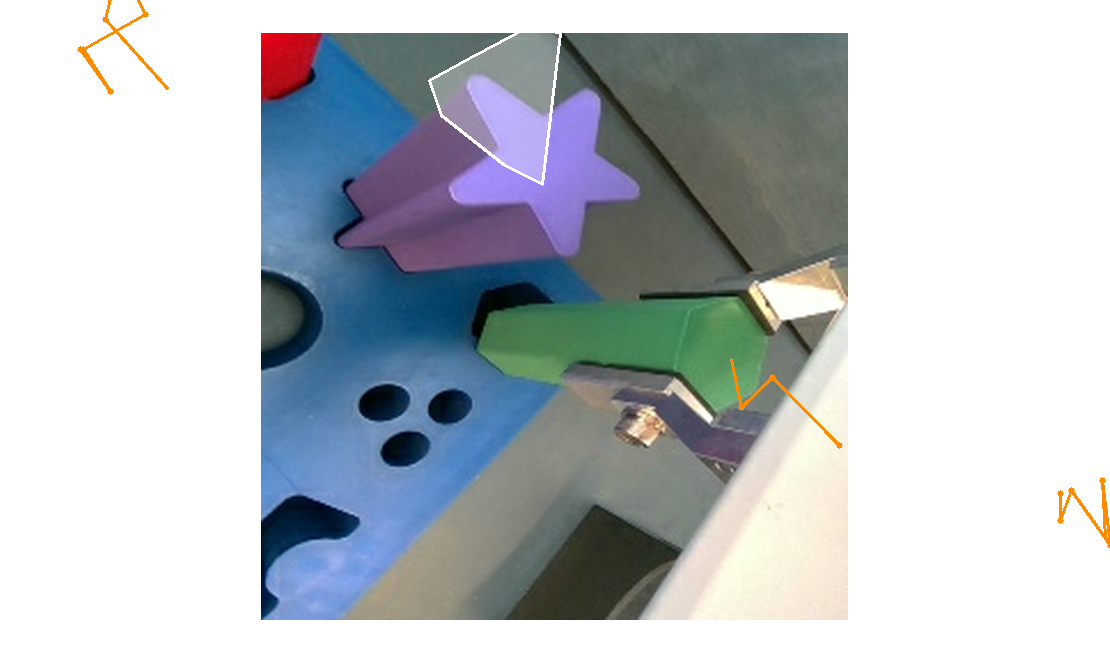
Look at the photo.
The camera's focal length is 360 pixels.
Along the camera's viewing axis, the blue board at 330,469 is 17 cm out.
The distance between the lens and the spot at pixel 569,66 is 27 cm.
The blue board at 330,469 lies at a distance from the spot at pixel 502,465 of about 12 cm.
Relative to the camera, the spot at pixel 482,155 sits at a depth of 9 cm.
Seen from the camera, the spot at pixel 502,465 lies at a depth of 27 cm.
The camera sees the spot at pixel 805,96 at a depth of 27 cm.
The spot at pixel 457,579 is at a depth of 26 cm.
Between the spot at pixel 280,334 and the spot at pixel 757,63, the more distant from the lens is the spot at pixel 757,63.
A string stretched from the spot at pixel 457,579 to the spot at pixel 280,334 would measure 20 cm.
